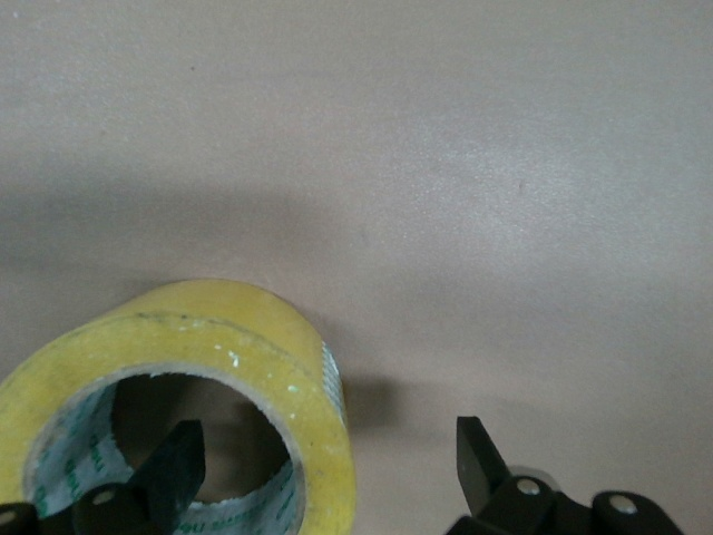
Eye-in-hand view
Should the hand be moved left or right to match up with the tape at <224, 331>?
left
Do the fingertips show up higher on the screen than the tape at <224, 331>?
no
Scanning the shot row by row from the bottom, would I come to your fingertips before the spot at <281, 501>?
no
